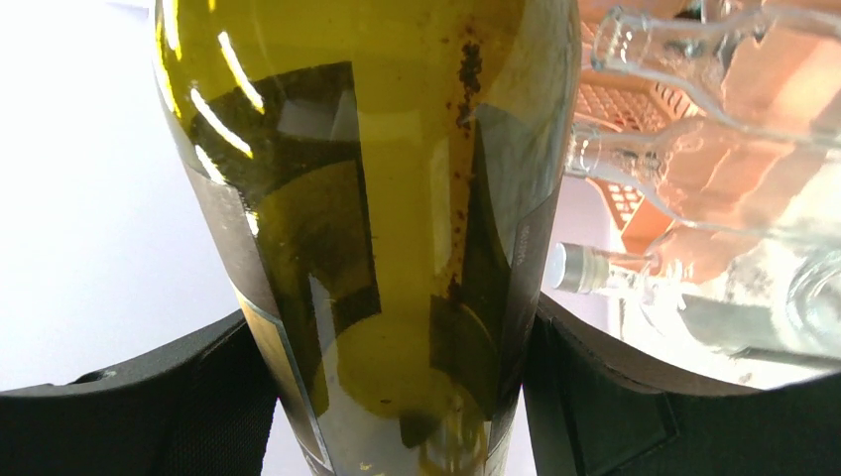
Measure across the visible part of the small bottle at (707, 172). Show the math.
Real span ~ 5.8 cm
Endpoints: (699, 226), (715, 121)
Span in pixels = sqrt((715 - 699)**2 + (226 - 121)**2) = 106 px
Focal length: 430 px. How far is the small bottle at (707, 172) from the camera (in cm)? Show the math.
Distance = focal length * real span / span in pixels = 430 * 5.8 / 106 = 23.5 cm
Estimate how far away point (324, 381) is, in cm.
8.1
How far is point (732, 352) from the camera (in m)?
0.279
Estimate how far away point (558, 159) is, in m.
0.072
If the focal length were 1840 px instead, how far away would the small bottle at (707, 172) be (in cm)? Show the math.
Distance = focal length * real span / span in pixels = 1840 * 5.8 / 106 = 100.7 cm
